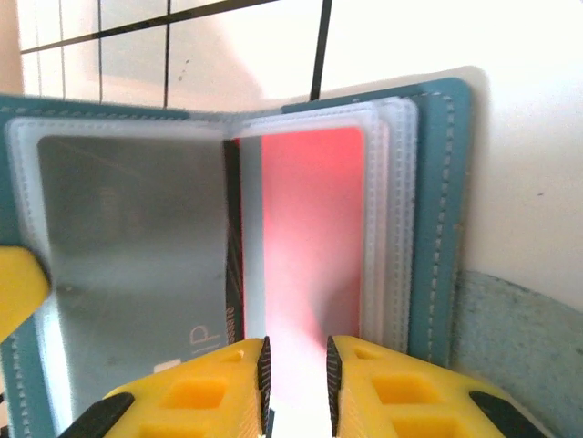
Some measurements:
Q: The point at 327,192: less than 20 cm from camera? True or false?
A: True.
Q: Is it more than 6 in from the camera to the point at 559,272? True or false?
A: False.
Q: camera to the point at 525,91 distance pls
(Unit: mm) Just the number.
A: 67
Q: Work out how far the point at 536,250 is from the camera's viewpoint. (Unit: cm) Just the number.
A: 6.9
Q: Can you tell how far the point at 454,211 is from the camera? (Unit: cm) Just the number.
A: 7.6
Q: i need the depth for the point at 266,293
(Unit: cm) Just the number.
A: 12.3
